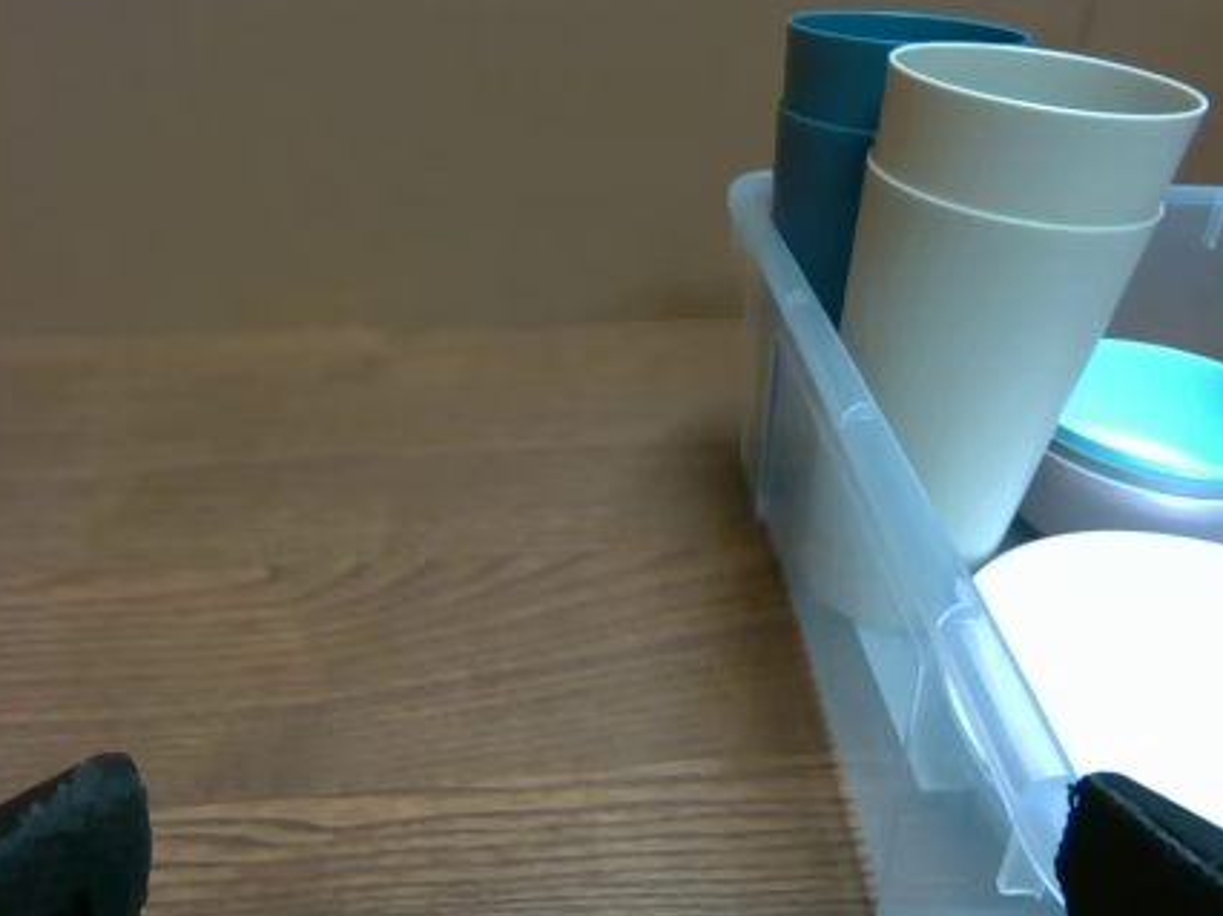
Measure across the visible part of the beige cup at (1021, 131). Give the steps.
Actual span ≈ 8.2 cm
Opposite edges: (885, 107), (1178, 160)
Span in the image = √((1178 − 885)² + (160 − 107)²) = 298 px
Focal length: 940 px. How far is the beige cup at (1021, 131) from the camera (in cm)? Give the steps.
Depth = focal length × actual span / span in the image = 940 × 8.2 / 298 = 25.9 cm
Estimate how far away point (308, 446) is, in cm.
47.7
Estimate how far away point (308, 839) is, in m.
0.28
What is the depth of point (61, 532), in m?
0.41
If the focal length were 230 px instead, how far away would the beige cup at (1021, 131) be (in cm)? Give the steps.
Depth = focal length × actual span / span in the image = 230 × 8.2 / 298 = 6.3 cm
